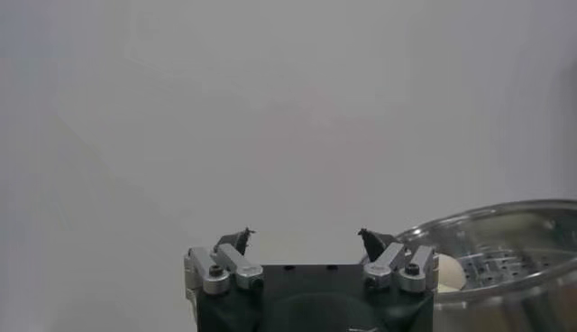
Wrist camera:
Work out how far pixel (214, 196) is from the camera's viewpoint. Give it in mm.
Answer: Its depth is about 659 millimetres.
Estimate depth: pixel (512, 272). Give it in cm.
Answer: Roughly 41.0 centimetres from the viewpoint.
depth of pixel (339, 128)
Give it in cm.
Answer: It's 70.7 centimetres away.
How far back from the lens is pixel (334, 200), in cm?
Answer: About 69.0 centimetres from the camera.
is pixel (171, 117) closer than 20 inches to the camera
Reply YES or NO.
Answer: NO
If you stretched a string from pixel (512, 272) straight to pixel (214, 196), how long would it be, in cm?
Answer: Roughly 54.6 centimetres in a straight line.
